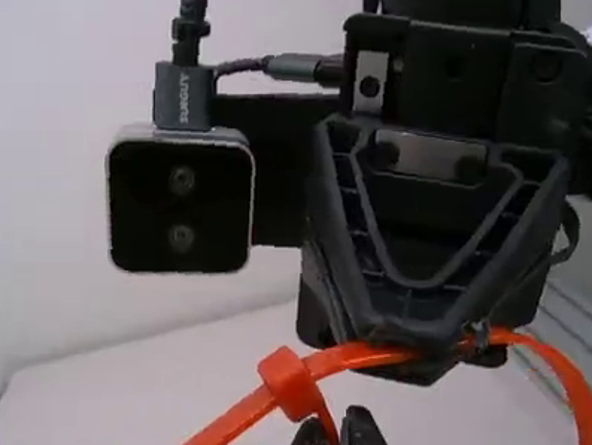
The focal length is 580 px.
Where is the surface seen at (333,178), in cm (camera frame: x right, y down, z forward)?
(0.8, -1.0, 13.0)

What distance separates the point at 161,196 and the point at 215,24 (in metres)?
0.69

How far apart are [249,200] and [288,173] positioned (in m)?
0.02

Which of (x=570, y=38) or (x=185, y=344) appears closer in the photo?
(x=570, y=38)

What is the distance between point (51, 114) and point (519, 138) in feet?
2.54

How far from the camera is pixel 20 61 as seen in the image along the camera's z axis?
0.78 metres

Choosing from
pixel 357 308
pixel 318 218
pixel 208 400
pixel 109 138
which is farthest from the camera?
pixel 109 138

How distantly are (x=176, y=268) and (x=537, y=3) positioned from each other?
7.04 inches

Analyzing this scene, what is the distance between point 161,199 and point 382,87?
0.07 m

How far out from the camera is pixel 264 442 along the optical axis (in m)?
0.65

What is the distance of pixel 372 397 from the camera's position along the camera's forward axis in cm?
68.5

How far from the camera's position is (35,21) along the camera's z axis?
0.77m

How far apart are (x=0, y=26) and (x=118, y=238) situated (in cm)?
71.5

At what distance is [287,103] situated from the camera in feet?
0.59

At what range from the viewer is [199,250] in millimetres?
176

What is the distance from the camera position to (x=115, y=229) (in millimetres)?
172

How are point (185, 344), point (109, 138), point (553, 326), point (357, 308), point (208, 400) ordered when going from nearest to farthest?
point (357, 308)
point (553, 326)
point (208, 400)
point (109, 138)
point (185, 344)

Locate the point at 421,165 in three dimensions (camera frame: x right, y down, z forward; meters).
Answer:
(0.032, -0.015, 0.147)

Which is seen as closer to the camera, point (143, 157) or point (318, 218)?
point (318, 218)

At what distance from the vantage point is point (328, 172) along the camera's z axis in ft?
0.43

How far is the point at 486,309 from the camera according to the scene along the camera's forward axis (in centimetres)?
10.1

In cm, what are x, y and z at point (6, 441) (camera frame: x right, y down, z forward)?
(-36.7, 27.8, 75.5)

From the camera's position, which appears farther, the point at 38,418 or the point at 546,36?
the point at 38,418
